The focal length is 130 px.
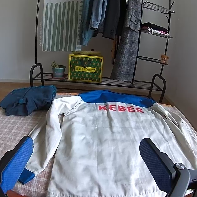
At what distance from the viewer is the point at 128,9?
34.58 inches

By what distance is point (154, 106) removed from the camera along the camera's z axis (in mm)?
717

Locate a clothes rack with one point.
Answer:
[140,15]

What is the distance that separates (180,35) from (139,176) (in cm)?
186.9

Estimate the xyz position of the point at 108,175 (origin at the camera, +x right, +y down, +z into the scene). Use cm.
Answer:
(3.3, 21.5, 31.5)

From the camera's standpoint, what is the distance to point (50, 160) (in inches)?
14.26

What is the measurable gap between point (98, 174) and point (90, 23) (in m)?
0.957

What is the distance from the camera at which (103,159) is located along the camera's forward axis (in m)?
0.368

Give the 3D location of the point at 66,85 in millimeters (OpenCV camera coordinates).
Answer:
(-340, -141, 1332)

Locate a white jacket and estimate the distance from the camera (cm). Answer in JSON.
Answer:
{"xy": [105, 147], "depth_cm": 42.1}

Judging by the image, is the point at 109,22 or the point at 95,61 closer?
the point at 109,22

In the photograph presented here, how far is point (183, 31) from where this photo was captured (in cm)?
130.8

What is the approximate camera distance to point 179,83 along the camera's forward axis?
5.014ft

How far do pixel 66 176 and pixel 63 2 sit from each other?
136.4 centimetres

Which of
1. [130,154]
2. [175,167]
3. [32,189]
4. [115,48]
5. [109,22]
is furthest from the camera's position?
[115,48]

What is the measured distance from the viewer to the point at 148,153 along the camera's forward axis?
0.098 m

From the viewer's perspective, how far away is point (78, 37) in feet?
3.707

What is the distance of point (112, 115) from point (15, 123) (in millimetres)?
463
